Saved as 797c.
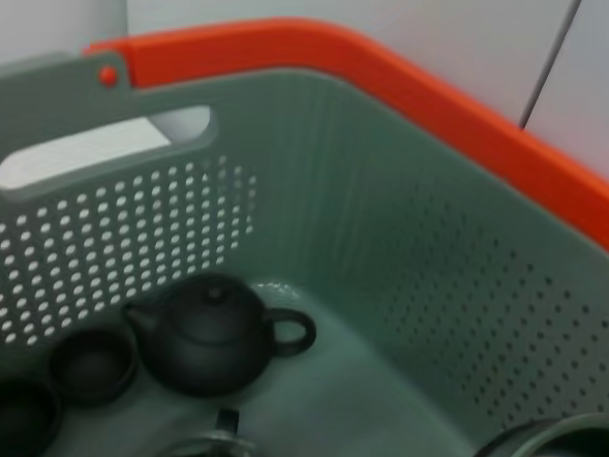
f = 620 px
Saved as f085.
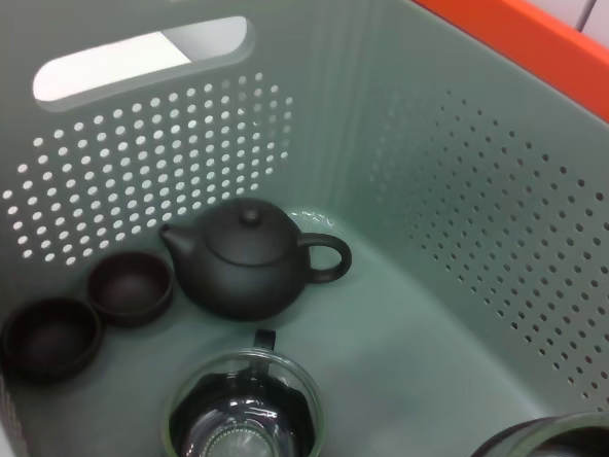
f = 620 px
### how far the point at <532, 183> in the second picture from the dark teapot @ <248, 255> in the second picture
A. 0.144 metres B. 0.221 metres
A.

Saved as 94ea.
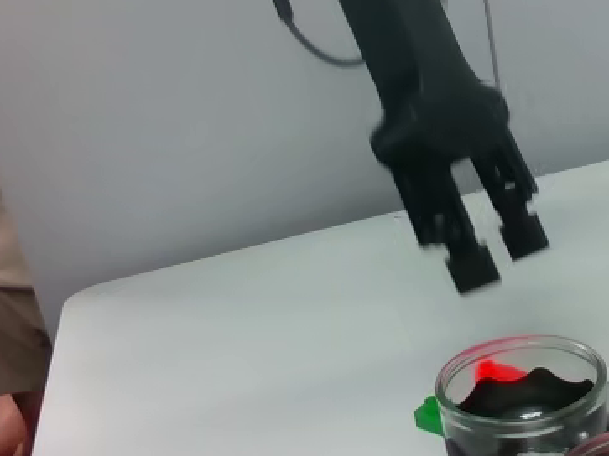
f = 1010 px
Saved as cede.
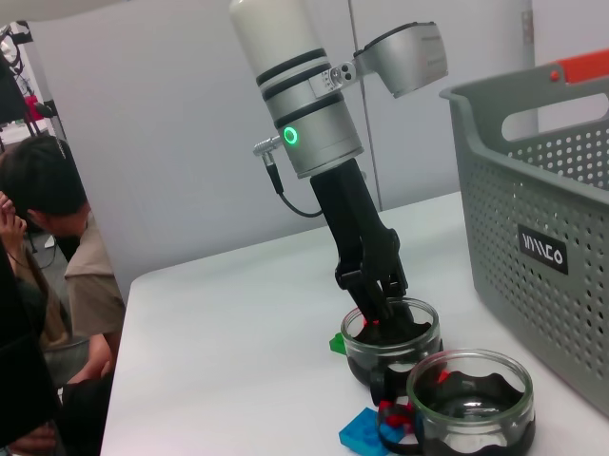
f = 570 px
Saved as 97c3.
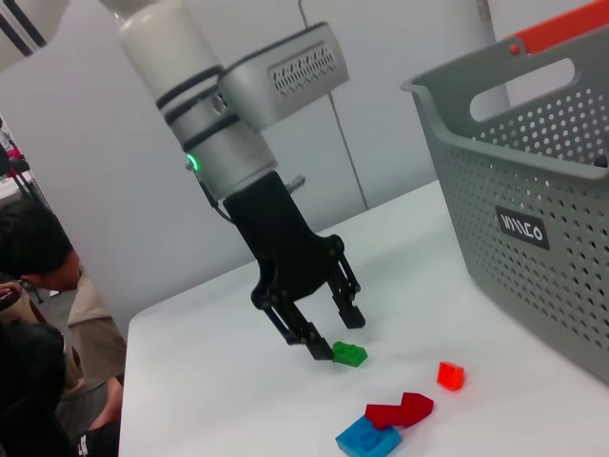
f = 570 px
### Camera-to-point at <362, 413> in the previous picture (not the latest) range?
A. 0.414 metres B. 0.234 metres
A.

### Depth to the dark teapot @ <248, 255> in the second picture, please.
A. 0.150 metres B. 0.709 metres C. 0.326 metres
C.

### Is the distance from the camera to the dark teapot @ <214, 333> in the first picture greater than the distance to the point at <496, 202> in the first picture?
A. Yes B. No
A.

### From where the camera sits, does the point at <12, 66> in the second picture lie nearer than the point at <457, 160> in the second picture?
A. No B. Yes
B.

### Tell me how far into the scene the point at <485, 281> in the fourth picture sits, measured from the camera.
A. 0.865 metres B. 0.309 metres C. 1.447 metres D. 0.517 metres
D.

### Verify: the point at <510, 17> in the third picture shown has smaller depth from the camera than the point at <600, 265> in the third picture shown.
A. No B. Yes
A.

